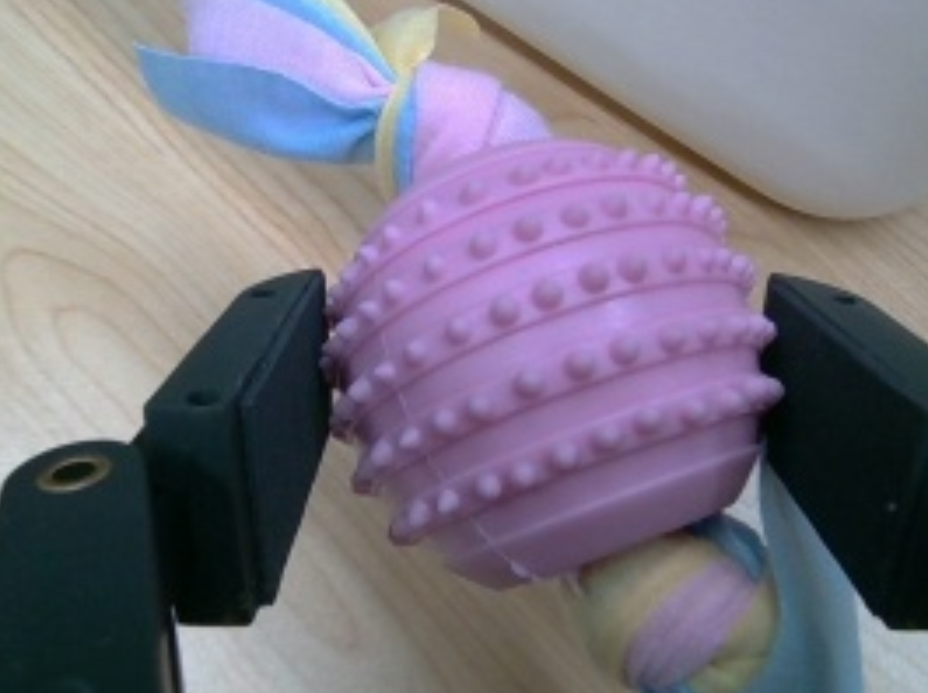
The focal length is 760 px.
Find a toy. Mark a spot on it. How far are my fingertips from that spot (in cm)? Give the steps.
Where the fingertips would meet: pixel (541, 359), depth ≈ 11.2 cm
Toy: pixel (548, 341), depth ≈ 8.0 cm
Ahead = object depth - fingertip depth = 8.0 - 11.2 = -3.2 cm
Right of the fingertips ≈ -0.2 cm
Down from the fingertips ≈ -0.4 cm
Straight-line distance = √(ahead² + right² + down²) = √((-3.2)² + (-0.2)² + (-0.4)²) = 3.2 cm
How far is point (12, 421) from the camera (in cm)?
16.6
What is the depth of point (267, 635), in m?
0.150
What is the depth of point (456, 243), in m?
0.086
